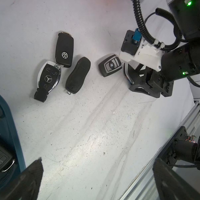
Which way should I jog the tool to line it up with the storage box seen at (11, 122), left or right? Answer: left
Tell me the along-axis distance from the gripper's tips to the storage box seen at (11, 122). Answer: 45mm
